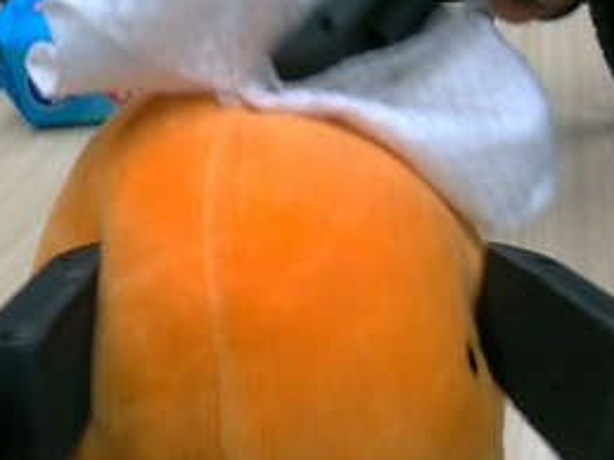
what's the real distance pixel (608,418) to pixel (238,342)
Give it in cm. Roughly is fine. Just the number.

5

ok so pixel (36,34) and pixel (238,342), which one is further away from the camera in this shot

pixel (36,34)

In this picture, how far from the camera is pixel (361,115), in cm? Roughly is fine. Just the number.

10

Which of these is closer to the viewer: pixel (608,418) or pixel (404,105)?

pixel (608,418)

